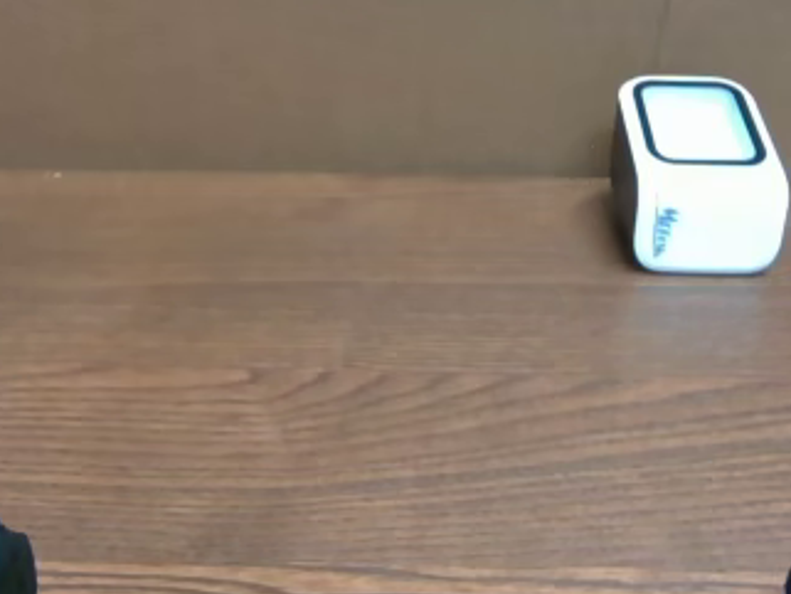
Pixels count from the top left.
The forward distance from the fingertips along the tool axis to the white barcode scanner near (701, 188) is 37.6 cm.
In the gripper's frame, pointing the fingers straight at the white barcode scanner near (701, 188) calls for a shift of 17.8 cm to the right and 8.8 cm down.
